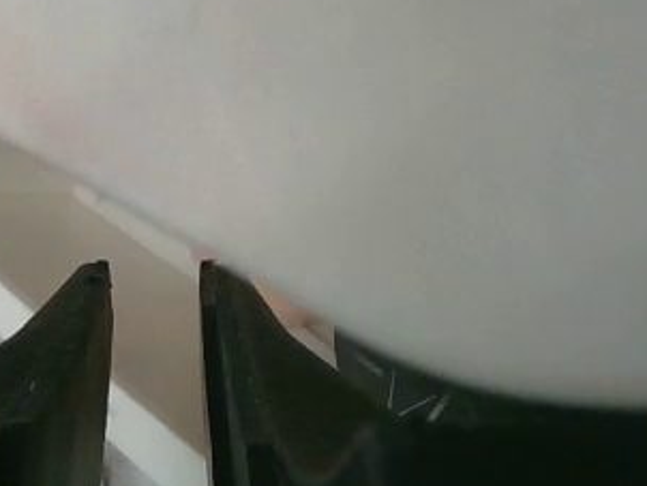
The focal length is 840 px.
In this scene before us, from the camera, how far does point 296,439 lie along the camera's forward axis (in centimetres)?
7.5

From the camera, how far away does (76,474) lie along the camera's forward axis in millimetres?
114

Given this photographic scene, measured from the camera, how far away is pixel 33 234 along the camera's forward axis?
25.8 centimetres

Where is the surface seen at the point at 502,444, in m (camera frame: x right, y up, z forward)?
(0.007, -0.008, 0.036)

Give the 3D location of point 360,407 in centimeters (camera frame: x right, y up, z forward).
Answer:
(0.3, -1.6, 8.8)

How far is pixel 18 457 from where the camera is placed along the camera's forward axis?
0.077 metres

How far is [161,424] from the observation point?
183mm

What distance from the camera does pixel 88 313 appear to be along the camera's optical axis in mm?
125

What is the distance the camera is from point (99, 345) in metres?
0.138

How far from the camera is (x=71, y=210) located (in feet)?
0.946

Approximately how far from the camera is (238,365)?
3.92 inches

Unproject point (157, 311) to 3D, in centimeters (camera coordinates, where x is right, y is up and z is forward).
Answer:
(-4.7, -1.9, 23.5)
